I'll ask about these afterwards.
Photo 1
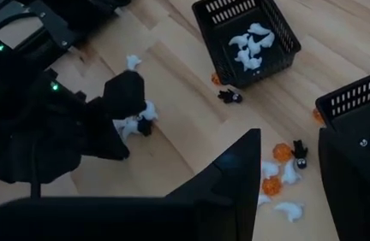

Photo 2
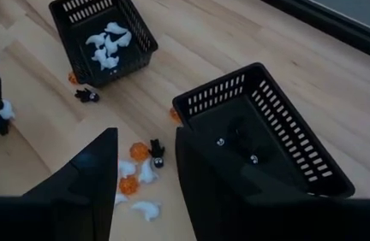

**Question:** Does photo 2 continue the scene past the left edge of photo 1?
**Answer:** no

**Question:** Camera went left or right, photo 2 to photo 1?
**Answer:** left

